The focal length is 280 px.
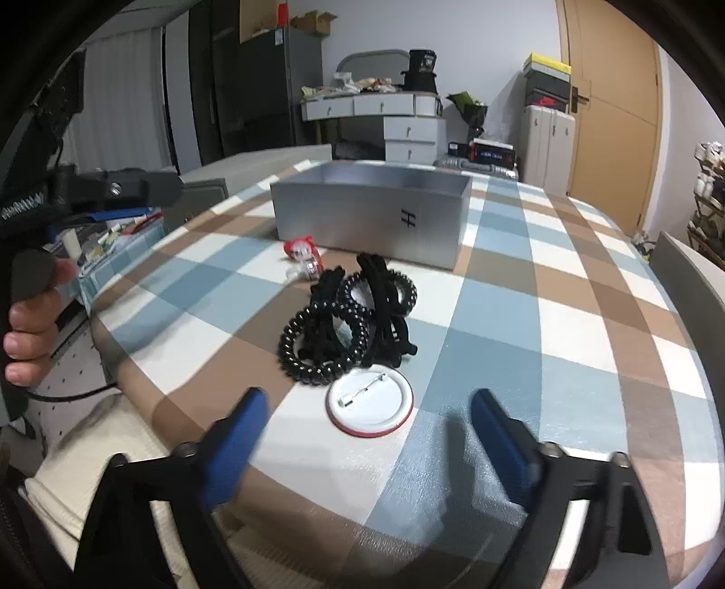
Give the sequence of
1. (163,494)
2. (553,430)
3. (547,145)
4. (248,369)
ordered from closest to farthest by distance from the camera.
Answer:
(163,494) → (553,430) → (248,369) → (547,145)

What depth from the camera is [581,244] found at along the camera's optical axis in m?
0.278

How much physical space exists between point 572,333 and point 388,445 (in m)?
0.151

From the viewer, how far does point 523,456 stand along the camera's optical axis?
62mm

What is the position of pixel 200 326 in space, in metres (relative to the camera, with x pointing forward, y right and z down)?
(0.179, -0.126, 0.009)

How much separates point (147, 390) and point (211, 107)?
9.416ft

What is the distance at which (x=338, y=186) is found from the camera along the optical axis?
0.216m

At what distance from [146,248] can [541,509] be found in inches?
39.82

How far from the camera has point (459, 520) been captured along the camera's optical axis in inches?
3.35

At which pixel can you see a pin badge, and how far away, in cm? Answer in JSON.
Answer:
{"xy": [369, 400], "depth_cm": 13.3}

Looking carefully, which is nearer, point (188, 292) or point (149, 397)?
point (149, 397)

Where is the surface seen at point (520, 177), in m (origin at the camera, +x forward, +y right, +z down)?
(1.339, 0.888, -0.811)

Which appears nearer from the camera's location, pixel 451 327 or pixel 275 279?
pixel 451 327

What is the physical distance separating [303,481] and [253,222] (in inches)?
13.09

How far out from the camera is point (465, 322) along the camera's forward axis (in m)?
0.176

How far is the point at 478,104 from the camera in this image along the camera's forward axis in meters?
1.315

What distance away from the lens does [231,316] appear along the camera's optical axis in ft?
0.615

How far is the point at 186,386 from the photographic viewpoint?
138 millimetres
